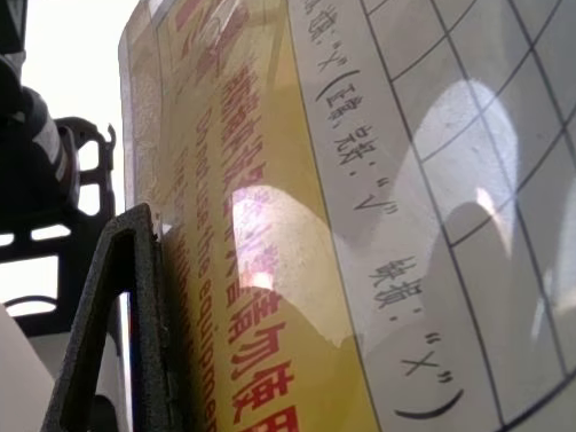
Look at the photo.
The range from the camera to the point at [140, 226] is 4.7 inches.
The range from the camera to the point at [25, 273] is 21.5 inches.
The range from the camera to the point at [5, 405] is 9.6 inches.
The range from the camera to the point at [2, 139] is 19.4 inches.
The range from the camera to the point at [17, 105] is 18.6 inches.
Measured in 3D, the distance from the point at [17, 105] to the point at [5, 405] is 11.1 inches.
